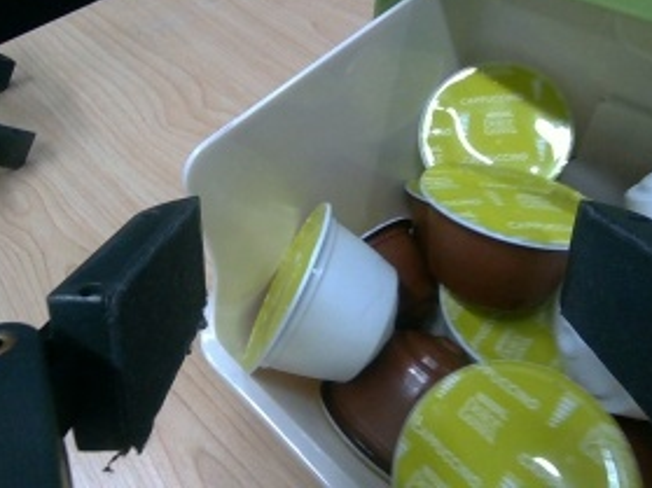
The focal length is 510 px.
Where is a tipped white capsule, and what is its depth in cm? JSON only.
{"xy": [337, 304], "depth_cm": 12.9}
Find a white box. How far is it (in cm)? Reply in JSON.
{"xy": [307, 138], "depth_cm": 15.3}
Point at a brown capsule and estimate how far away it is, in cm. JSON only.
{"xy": [494, 246], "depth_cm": 13.1}
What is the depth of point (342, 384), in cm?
14.7
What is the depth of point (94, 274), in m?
0.068
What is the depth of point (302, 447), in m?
0.129
